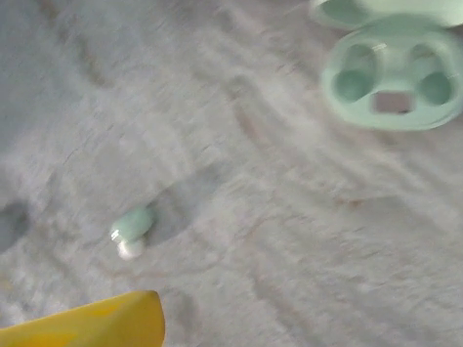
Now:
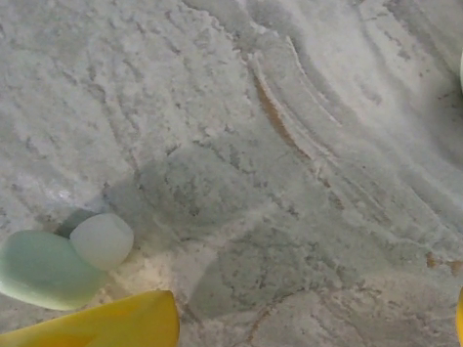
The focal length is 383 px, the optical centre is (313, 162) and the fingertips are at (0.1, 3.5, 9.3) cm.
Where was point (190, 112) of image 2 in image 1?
[209, 132]
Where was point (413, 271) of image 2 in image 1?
[330, 207]
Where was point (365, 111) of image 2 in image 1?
[291, 119]
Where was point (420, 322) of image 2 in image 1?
[339, 239]
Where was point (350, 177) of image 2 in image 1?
[286, 154]
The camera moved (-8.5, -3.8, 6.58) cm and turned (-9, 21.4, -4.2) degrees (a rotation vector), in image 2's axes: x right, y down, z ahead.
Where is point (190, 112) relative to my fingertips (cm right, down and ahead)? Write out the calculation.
Same point in image 1: (209, 132)
Lens distortion: small
Corrected for the turn = (209, 132) rotated by (9, -21.4, 4.2) degrees = (28, 41)
Shift in x = 28 - 190 = -162 px
Pixels from centre = 28 - 313 = -285 px
Depth = (focal length · move right - pixels from centre · move ahead) / shift = (383 · (-8.5) - (-285) · 6.58) / (-162) = (-3255.5 - (-1875.3)) / (-162) = -1380.2 / (-162) = 8.5 cm
Right of the camera = (x - centre x) · depth / focal length = (190 - 313) · 8.5 / 383 = -2.7 cm
Down from the camera = (y - centre y) · depth / focal length = (112 - 162) · 8.5 / 383 = -1.1 cm
Offset = (right, down, depth) - fingertips = (-2.7, -1.1, 8.5) - (0.1, 3.5, 9.3) = (-2.8, -4.6, -0.8) cm
Between the fingers? no
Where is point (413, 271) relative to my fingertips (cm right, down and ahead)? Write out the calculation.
Same point in image 1: (330, 207)
Lens distortion: small
Corrected for the turn = (330, 207) rotated by (9, -21.4, 4.2) degrees = (181, 142)
Shift in x = 181 - 413 = -232 px
Pixels from centre = 181 - 313 = -132 px
Depth = (focal length · move right - pixels from centre · move ahead) / shift = (383 · (-8.5) - (-132) · 6.58) / (-232) = (-3255.5 - (-868.56)) / (-232) = -2386.94 / (-232) = 10.3 cm
Right of the camera = (x - centre x) · depth / focal length = (413 - 313) · 10.3 / 383 = 2.7 cm
Down from the camera = (y - centre y) · depth / focal length = (271 - 162) · 10.3 / 383 = 2.9 cm
Offset = (right, down, depth) - fingertips = (2.7, 2.9, 10.3) - (0.1, 3.5, 9.3) = (2.6, -0.6, 1.0) cm
Between the fingers? maybe
